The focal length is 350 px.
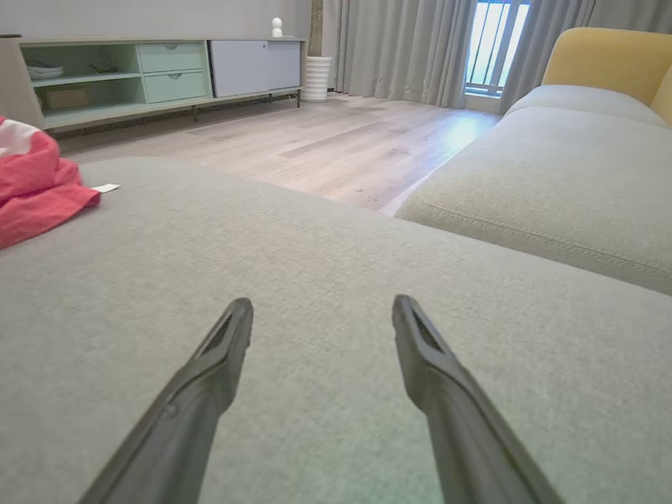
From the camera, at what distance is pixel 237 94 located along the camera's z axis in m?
2.39

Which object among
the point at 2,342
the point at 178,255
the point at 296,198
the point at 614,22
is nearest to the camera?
the point at 2,342

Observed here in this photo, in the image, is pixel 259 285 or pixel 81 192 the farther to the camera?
pixel 81 192

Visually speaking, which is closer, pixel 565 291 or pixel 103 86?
pixel 565 291

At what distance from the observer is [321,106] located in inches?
122.36

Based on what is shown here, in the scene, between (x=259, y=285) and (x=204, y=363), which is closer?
(x=204, y=363)

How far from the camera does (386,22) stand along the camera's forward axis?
344.1cm

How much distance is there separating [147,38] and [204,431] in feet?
7.47

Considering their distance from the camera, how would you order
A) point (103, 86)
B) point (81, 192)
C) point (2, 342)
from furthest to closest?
point (103, 86), point (81, 192), point (2, 342)

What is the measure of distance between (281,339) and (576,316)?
0.629 ft

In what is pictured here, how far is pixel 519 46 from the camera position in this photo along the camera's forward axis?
9.887 ft

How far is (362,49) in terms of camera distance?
11.936 feet

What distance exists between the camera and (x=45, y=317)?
195 millimetres

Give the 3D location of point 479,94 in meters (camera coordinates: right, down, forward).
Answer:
(1.316, -1.447, 3.355)

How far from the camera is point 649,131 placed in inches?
38.04

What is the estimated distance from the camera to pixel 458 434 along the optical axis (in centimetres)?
6.4

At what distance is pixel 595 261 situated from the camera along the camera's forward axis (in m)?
0.42

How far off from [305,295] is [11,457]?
0.16 metres

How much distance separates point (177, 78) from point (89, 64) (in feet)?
1.46

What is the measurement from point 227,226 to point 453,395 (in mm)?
269

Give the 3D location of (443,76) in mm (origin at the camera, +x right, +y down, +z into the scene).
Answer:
(991, -1625, 3373)

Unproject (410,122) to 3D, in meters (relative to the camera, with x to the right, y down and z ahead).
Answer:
(0.557, -0.976, 2.717)

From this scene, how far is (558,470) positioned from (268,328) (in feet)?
0.49
